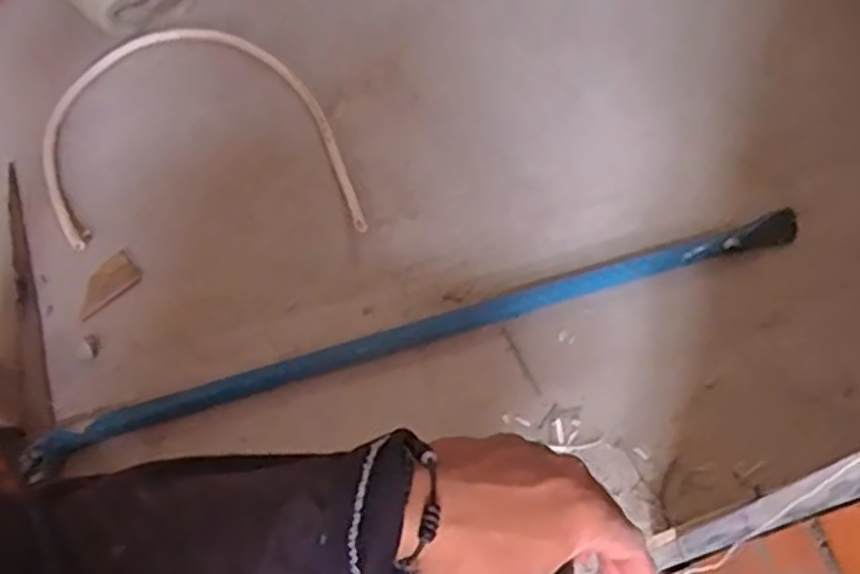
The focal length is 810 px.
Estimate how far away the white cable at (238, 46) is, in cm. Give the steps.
Edge pixels: (40, 154), (342, 154)
True size ≈ 31.1 cm
Size in pixels = 342 - 40 = 302 px
Distance from the camera = focal length · true size / size in pixels = 810 · 31.1 / 302 = 83.4 cm
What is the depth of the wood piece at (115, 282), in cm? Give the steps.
Edge pixels: (79, 314), (141, 269)
True size ≈ 7.4 cm
Size in pixels = √((141 - 79)² + (314 - 269)²) = 77 px
Distance from the camera = focal length · true size / size in pixels = 810 · 7.4 / 77 = 77.8 cm
